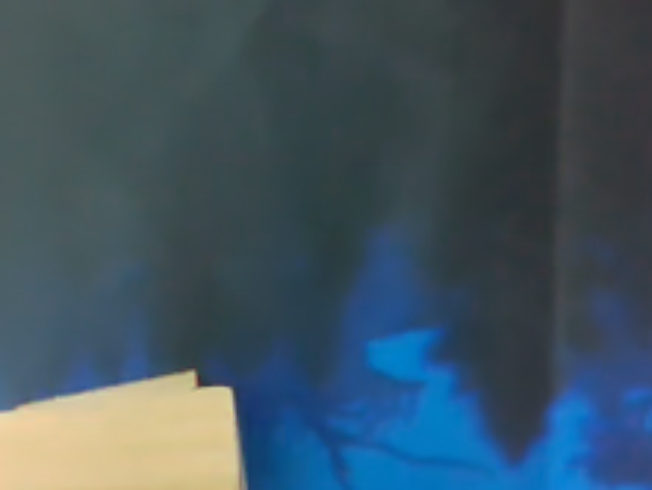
**Question:** In this picture, how far from the camera is the spot at pixel (343, 4)?
**Answer:** 40.5 cm

**Question:** Is the camera more than 100 cm away from the spot at pixel (597, 432)? Reply YES or NO.
**Answer:** NO

**Question:** In this picture, how far from the camera is the spot at pixel (379, 249)?
**Answer:** 42.5 cm

**Question:** the camera and the spot at pixel (367, 382) more than 70 cm apart? Reply YES or NO.
**Answer:** NO

**Question:** what depth is the spot at pixel (75, 33) at
**Answer:** 39.9 cm

**Question:** How far off is the spot at pixel (261, 116) from whoever took this picture?
**Answer:** 41.1 cm

**Question:** How far is the spot at pixel (582, 284) from me, looking through this camera?
**Answer:** 43.4 cm

